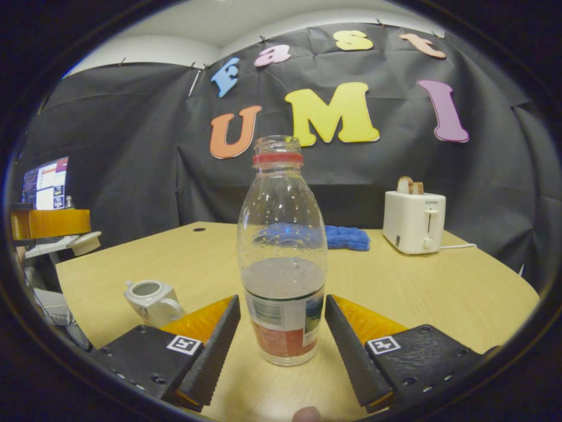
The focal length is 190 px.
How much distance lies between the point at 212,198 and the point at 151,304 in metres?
0.833

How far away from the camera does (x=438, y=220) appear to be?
32.7 cm

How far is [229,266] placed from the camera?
0.393m

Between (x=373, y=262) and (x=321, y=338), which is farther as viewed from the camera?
(x=373, y=262)

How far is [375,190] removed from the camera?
58.4 cm

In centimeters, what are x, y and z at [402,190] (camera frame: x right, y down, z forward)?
(35.6, -7.2, 46.7)

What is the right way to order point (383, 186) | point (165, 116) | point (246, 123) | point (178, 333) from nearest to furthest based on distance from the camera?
point (178, 333) < point (383, 186) < point (246, 123) < point (165, 116)

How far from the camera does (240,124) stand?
0.823m

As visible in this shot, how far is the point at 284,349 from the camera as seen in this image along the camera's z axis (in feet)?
0.369

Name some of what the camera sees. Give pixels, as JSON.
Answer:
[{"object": "teapot lid", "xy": [86, 241]}, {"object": "water bottle", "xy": [283, 258]}]

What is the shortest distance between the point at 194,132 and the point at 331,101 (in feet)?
2.699

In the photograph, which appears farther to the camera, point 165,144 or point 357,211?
point 165,144

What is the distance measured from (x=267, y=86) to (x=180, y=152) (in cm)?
69.8

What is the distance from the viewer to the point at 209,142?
91.8cm

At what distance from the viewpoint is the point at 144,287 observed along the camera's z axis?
0.573 ft

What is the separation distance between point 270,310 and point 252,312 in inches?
0.82

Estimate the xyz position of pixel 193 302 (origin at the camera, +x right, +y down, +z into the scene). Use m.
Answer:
(-0.141, 0.164, 0.244)

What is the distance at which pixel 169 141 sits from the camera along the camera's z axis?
39.25 inches
